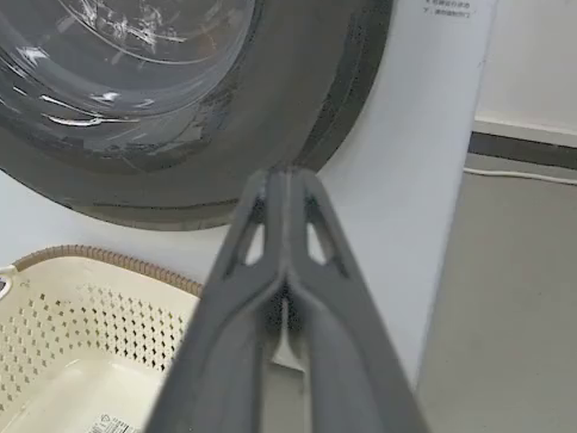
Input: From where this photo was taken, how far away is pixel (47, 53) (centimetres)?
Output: approximately 53.5 centimetres
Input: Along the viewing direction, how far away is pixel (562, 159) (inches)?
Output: approximately 38.6 inches
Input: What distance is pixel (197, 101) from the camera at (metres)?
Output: approximately 0.459 metres
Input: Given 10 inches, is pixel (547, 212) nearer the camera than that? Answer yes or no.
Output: no
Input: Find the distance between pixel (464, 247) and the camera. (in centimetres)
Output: approximately 86.1 centimetres
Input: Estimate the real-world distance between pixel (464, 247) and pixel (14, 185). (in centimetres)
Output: approximately 60.5 centimetres
